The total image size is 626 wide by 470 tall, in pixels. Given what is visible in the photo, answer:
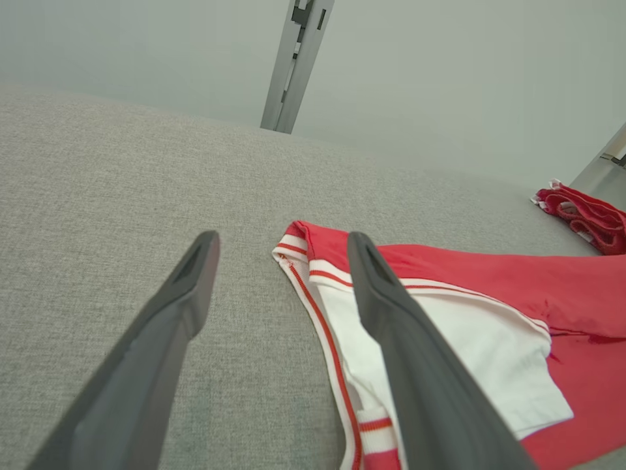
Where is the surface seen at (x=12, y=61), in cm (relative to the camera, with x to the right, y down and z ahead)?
(-54.5, -31.8, 48.4)

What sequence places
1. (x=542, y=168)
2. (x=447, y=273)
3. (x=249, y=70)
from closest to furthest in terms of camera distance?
(x=447, y=273)
(x=249, y=70)
(x=542, y=168)

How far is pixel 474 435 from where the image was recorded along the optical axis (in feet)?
0.183

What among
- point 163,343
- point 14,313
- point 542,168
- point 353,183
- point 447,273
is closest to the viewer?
point 163,343

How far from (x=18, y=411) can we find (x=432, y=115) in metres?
0.865

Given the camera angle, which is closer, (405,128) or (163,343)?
(163,343)

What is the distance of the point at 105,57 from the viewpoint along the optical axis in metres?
0.527

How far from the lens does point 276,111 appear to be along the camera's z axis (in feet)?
2.252

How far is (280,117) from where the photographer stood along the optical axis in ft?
2.297

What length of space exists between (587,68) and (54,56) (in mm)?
1189

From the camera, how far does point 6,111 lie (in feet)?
0.823

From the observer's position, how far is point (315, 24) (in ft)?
1.939

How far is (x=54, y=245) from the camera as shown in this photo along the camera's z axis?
0.170 metres

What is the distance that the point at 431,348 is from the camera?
6.9 centimetres

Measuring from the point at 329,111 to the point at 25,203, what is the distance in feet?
2.088

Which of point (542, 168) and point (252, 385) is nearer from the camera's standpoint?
point (252, 385)

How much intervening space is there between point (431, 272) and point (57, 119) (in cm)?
35.5

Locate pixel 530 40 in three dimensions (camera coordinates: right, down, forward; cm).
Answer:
(48.1, -43.2, 72.5)

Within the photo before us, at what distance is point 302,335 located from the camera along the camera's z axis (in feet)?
0.623

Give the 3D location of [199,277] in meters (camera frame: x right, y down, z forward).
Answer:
(-0.030, 0.011, 0.081)

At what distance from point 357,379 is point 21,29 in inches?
29.24

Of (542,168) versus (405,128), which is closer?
(405,128)

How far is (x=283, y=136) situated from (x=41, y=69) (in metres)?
0.509
